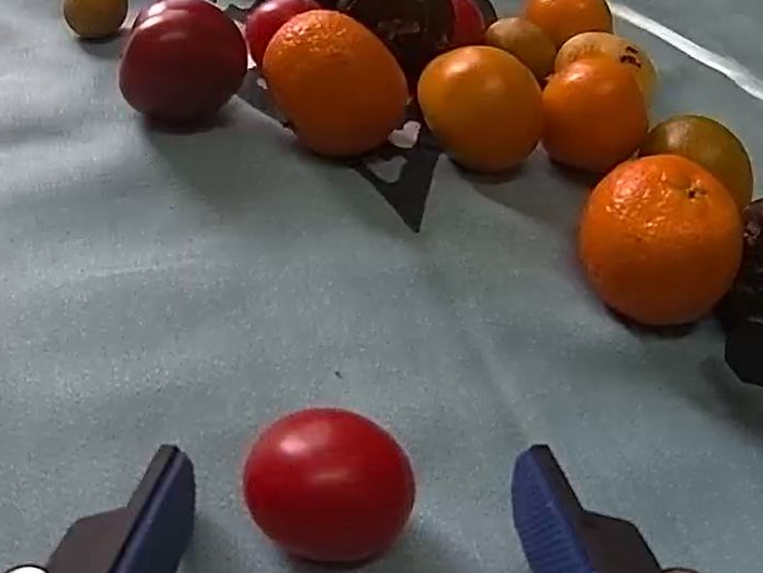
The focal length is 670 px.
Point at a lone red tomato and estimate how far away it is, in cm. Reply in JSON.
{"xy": [328, 484], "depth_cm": 10.8}
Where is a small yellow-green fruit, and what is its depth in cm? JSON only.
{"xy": [95, 3], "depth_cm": 21.4}
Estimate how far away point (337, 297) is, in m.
0.162
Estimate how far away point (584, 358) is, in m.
0.160
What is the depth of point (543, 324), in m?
0.164
